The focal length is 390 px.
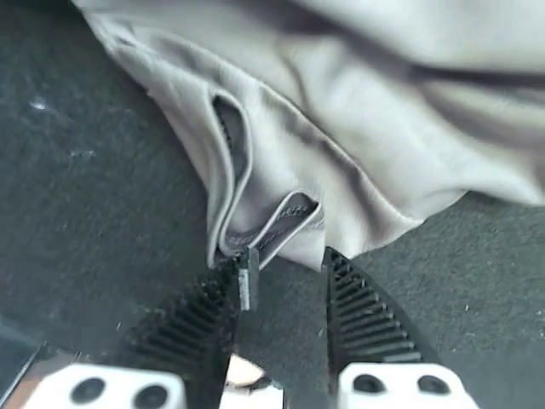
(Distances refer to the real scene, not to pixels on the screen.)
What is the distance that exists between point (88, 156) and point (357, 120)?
0.113 metres

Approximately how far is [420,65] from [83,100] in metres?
0.128

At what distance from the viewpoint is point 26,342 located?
0.226 m

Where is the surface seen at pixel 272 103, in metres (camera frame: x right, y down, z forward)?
(0.001, -0.034, 0.138)

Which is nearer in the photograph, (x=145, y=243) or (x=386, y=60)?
(x=386, y=60)

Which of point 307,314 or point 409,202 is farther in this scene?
point 307,314

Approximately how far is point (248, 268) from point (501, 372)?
7.15 inches

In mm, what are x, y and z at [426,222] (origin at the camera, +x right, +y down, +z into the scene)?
(70, 11, 171)

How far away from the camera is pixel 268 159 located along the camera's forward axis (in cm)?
14.4

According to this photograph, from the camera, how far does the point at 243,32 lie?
131mm

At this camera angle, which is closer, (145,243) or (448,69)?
(448,69)

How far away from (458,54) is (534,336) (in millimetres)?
162

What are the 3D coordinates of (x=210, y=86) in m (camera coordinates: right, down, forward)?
(-0.020, -0.038, 0.132)

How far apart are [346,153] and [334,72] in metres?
0.029

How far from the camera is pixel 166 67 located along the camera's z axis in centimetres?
13.0

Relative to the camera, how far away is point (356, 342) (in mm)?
91

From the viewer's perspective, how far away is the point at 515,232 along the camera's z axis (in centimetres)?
17.1

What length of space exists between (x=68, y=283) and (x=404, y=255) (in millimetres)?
170

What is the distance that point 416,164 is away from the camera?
0.464 feet

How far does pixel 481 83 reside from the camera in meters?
0.132

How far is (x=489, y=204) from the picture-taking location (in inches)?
6.48
